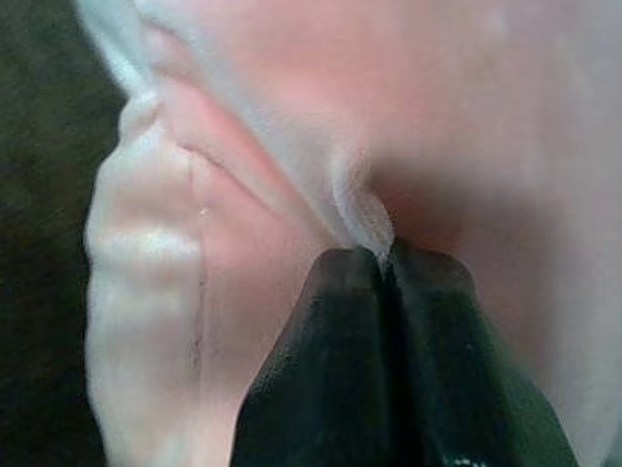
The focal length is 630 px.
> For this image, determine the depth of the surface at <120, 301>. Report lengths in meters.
0.127
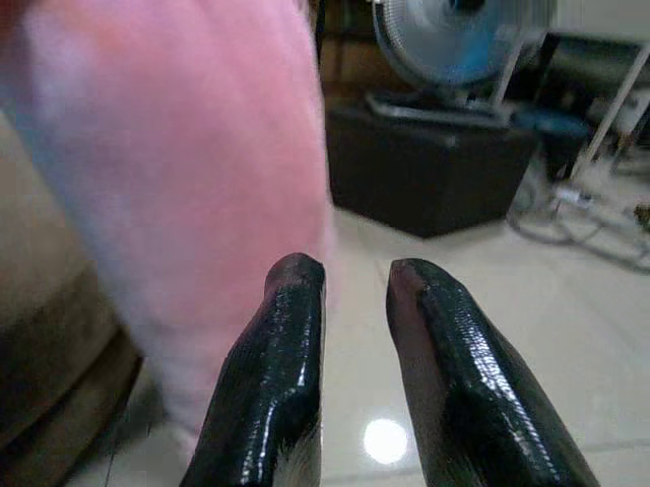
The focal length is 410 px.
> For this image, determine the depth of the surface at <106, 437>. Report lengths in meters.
0.620
